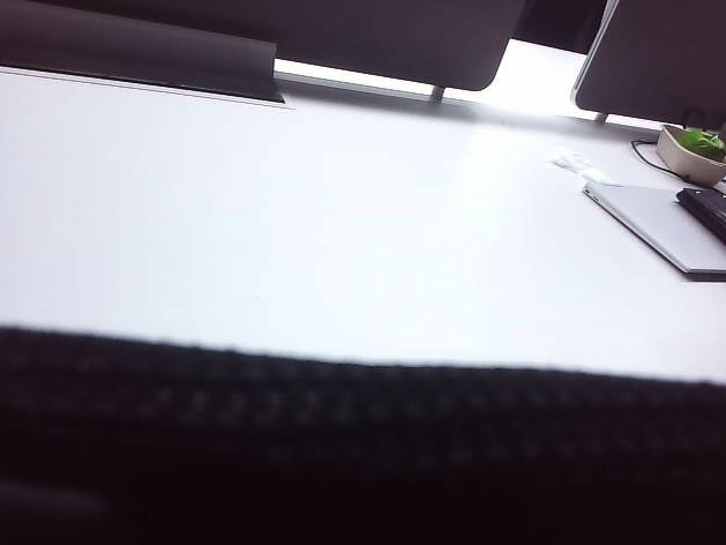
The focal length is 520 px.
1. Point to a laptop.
<668, 225>
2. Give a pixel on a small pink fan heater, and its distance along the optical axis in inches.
Small pink fan heater not found
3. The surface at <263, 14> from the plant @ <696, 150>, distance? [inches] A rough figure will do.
30
